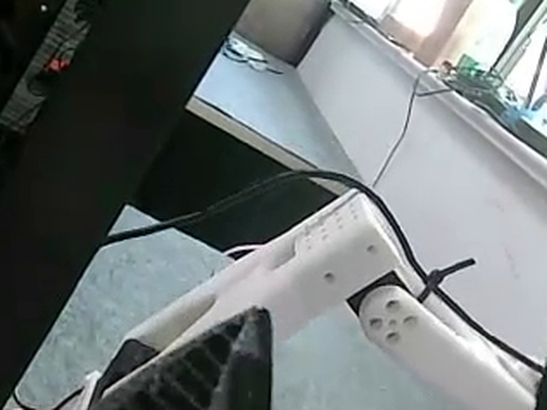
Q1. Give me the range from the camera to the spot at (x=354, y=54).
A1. Approximately 88.8 in

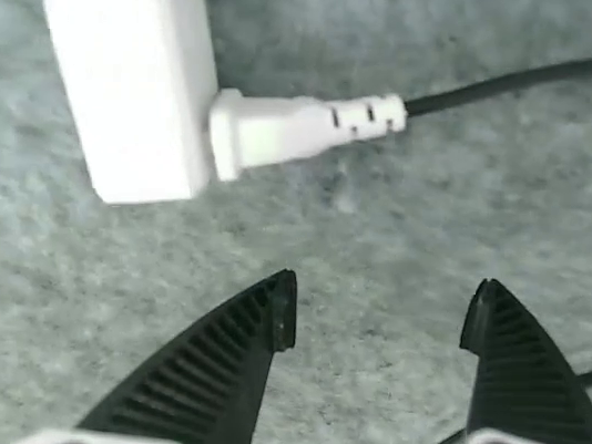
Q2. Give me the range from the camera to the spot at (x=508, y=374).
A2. Approximately 3.7 in

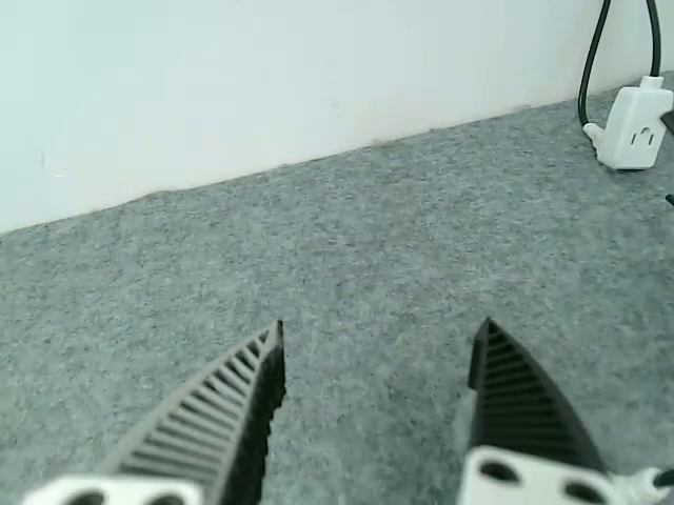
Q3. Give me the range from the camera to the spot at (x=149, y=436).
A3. Approximately 3.3 in

